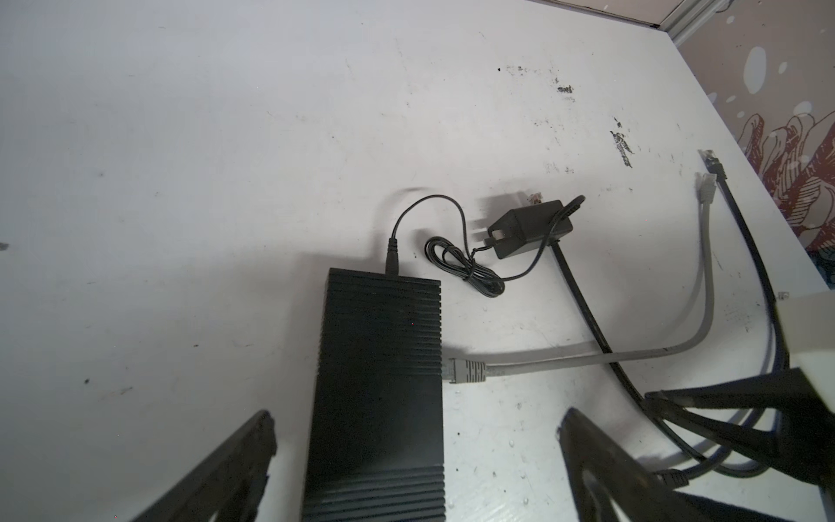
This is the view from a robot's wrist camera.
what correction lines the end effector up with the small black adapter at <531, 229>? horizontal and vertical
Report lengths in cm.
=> 8.3 to the right and 1.1 up
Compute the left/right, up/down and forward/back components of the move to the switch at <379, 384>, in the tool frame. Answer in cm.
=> 1.6 to the left, 3.3 down and 4.4 forward
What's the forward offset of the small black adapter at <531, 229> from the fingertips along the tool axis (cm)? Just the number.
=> 12.8
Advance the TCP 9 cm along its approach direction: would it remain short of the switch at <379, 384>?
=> No.
